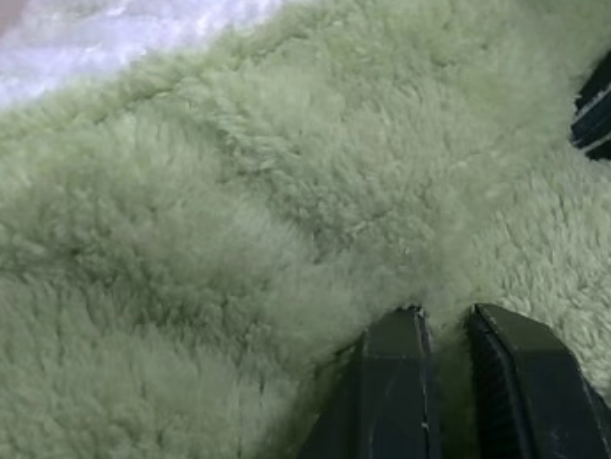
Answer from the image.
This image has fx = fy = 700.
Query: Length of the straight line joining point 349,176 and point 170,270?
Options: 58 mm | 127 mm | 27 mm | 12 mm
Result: 27 mm
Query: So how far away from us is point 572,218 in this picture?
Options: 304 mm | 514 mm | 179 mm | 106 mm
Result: 106 mm
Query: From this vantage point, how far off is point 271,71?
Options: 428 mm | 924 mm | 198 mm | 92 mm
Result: 92 mm
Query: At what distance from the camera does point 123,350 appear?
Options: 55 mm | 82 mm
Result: 82 mm
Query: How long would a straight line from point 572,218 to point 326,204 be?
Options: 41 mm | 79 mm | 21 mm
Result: 41 mm
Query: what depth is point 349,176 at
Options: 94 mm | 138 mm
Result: 94 mm
